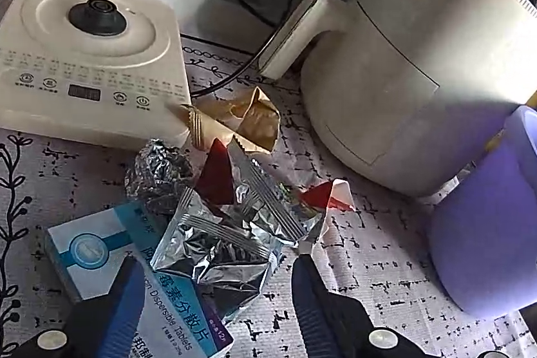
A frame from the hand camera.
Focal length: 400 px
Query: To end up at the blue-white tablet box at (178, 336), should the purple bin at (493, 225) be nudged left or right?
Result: left
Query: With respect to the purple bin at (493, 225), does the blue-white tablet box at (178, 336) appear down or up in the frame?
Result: down
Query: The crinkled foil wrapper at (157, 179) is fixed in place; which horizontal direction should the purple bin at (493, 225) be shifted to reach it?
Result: left
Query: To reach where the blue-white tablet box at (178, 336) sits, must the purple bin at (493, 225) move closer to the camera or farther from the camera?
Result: closer
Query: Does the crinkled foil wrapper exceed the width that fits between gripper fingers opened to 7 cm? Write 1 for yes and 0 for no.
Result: 0
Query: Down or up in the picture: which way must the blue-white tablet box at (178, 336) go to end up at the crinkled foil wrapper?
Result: up
